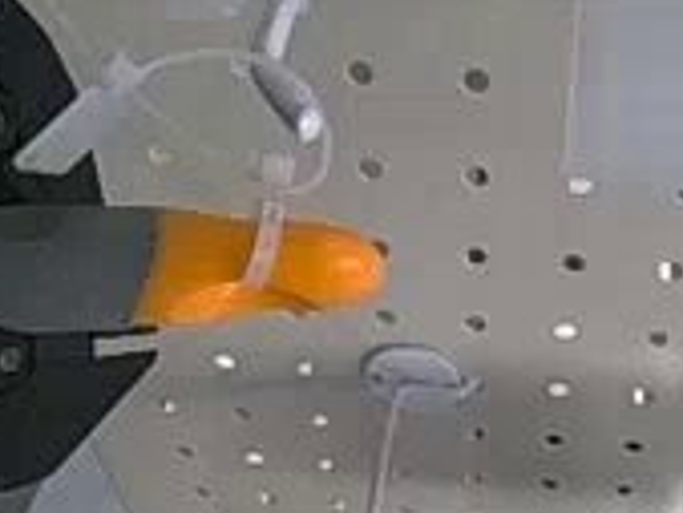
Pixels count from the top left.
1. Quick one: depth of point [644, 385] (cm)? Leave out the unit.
27.9
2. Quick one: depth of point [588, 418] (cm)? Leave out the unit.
29.7
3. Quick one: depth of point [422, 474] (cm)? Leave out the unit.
34.0
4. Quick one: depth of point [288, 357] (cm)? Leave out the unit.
30.7
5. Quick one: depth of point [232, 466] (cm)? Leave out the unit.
36.3
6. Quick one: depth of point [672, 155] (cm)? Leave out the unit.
11.3
